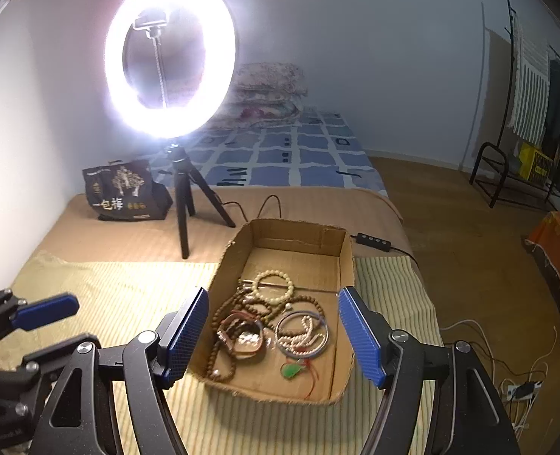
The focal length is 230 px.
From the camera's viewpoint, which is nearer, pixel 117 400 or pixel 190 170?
pixel 117 400

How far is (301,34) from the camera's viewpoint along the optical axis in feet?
3.509

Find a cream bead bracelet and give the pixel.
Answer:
[273, 285]

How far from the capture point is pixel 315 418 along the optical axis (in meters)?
0.198

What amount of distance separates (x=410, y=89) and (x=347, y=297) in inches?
67.52

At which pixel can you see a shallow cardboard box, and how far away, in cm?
(348, 257), 32.3 cm

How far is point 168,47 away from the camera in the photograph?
0.217 metres

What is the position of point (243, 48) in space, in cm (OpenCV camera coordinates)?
(-22.2, -113.8, 115.0)

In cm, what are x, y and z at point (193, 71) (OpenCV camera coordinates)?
(-10.9, -19.8, 23.2)

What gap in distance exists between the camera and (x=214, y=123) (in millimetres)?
1042

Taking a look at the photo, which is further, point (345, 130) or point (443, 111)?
point (443, 111)

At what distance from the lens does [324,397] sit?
0.213 m

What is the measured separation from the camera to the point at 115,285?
34.0 centimetres

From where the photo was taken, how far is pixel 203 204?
53.9 centimetres

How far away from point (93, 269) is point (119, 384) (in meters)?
0.262

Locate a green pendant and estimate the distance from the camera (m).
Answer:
(292,371), 0.237 m

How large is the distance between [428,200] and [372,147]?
2.001ft

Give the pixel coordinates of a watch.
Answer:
(246, 340)

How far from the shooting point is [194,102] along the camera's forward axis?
26.1cm

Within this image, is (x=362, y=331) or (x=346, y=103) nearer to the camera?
(x=362, y=331)

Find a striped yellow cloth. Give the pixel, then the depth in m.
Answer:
(126,291), 0.333 m

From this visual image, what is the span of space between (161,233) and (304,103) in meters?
1.308

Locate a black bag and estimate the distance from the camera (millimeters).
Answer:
(125, 191), 450 millimeters
